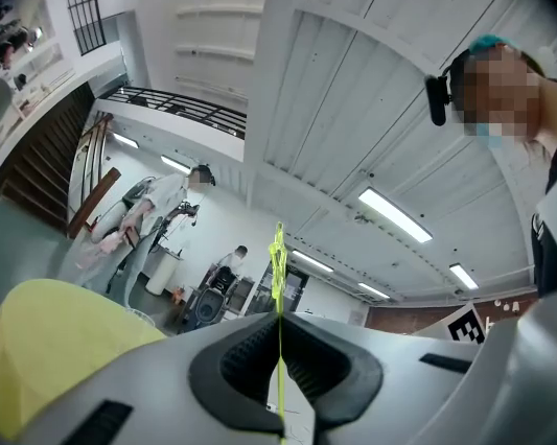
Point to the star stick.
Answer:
[278,267]

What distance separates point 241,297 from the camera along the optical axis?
97.11 inches

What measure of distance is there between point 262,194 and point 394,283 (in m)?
4.238

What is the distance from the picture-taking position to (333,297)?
4753mm

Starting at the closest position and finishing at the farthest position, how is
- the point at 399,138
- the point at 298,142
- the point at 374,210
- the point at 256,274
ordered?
the point at 399,138, the point at 298,142, the point at 374,210, the point at 256,274

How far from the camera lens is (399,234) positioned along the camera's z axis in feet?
7.347

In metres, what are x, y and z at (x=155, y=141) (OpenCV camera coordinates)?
(-2.788, -1.912, 2.894)

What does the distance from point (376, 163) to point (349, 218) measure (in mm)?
939

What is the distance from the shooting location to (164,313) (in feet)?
5.178

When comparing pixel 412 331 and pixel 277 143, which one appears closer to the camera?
pixel 277 143

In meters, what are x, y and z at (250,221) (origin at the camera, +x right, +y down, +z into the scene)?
(-0.580, -0.014, 3.216)

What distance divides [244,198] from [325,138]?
2198mm

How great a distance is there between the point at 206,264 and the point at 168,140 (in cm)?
254.9

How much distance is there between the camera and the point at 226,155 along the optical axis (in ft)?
7.288

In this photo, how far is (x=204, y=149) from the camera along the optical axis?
7.501ft

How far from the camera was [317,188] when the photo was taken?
91.82 inches

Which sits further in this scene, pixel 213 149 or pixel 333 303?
pixel 333 303

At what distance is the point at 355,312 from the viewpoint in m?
4.713
